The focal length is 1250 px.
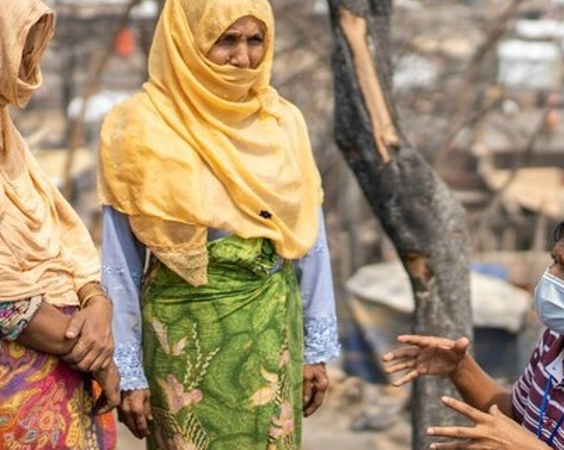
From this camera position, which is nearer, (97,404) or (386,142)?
(97,404)

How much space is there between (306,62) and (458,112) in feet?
26.4

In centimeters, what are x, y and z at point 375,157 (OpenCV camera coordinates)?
(35, -25, 469)

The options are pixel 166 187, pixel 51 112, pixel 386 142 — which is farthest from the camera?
pixel 51 112

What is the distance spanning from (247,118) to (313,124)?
13.6 metres

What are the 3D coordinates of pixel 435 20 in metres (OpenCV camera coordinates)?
(4.02, -5.36, 32.72)

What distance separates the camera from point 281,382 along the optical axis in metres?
3.02

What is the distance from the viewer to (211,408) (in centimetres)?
296

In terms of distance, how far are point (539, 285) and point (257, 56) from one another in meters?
0.87

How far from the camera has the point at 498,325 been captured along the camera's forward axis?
572 inches

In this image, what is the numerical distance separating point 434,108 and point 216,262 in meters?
16.4

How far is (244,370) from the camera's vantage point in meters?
2.96

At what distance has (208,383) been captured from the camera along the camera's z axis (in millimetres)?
2950

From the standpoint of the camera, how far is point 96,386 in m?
2.68

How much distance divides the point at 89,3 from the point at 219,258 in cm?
1868

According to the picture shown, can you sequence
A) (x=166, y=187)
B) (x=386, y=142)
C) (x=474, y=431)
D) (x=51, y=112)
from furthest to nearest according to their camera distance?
(x=51, y=112) → (x=386, y=142) → (x=166, y=187) → (x=474, y=431)

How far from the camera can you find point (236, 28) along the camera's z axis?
296 cm

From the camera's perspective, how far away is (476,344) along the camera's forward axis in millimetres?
14270

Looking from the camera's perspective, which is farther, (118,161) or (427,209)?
(427,209)

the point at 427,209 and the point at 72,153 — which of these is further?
the point at 72,153

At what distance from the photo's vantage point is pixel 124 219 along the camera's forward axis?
117 inches

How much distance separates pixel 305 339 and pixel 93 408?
708 millimetres

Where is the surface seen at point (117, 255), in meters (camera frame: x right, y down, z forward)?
(-0.39, 0.07, 2.95)
